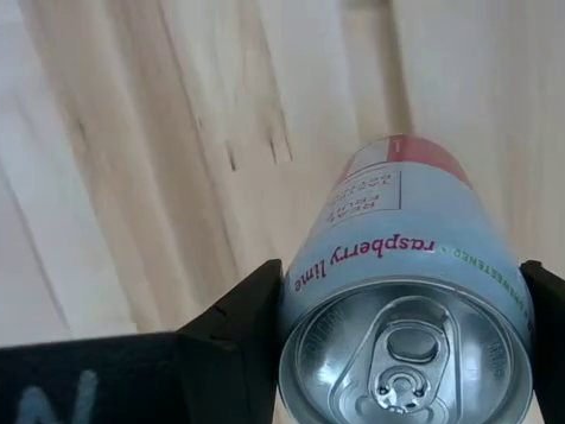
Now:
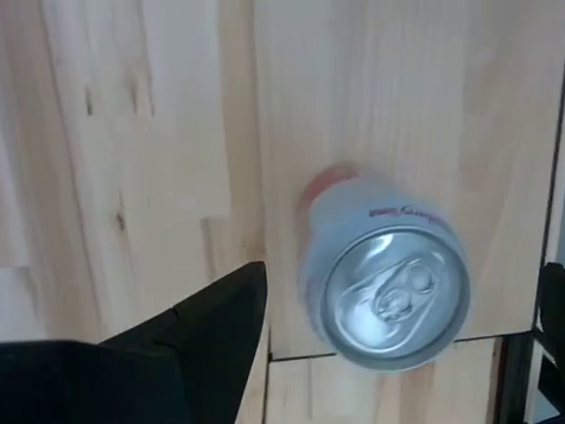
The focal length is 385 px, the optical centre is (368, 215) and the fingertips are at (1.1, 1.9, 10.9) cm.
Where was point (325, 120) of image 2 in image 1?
[487, 130]
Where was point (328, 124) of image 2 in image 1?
[490, 133]
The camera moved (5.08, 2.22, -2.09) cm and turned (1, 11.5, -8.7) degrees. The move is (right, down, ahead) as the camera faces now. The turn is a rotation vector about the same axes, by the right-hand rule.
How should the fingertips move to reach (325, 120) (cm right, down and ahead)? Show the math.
Same point in image 1: (487, 130)
Lens distortion: small
Corrected for the turn = (487, 130) rotated by (-1, -11.5, 8.7) degrees = (417, 153)
Shift in x = 417 − 325 = 92 px
Pixels from centre = 417 − 368 = 49 px
Depth = (focal length × move right − pixels from centre × move ahead) / shift = (385 × 5.08 − 49 × (-2.09)) / 92 = (1955.8 − (-102.41)) / 92 = 2058.21 / 92 = 22.4 cm
Right of the camera = (x − centre x) × depth / focal length = (325 − 368) × 22.4 / 385 = -2.5 cm
Down from the camera = (y − centre y) × depth / focal length = (120 − 215) × 22.4 / 385 = -5.5 cm
Offset = (right, down, depth) − fingertips = (-2.5, -5.5, 22.4) − (1.1, 1.9, 10.9) = (-3.6, -7.4, 11.5) cm
Between the fingers? no
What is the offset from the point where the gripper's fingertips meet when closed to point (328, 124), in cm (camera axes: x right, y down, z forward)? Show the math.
Same point in image 1: (490, 133)
Lens distortion: small
Corrected for the turn = (490, 133) rotated by (-1, -11.5, 8.7) degrees = (419, 156)
Shift in x = 419 − 328 = 91 px
Pixels from centre = 419 − 368 = 51 px
Depth = (focal length × move right − pixels from centre × move ahead) / shift = (385 × 5.08 − 51 × (-2.09)) / 91 = (1955.8 − (-106.59)) / 91 = 2062.39 / 91 = 22.7 cm
Right of the camera = (x − centre x) × depth / focal length = (328 − 368) × 22.7 / 385 = -2.4 cm
Down from the camera = (y − centre y) × depth / focal length = (124 − 215) × 22.7 / 385 = -5.4 cm
Offset = (right, down, depth) − fingertips = (-2.4, -5.4, 22.7) − (1.1, 1.9, 10.9) = (-3.5, -7.3, 11.8) cm
Between the fingers? no
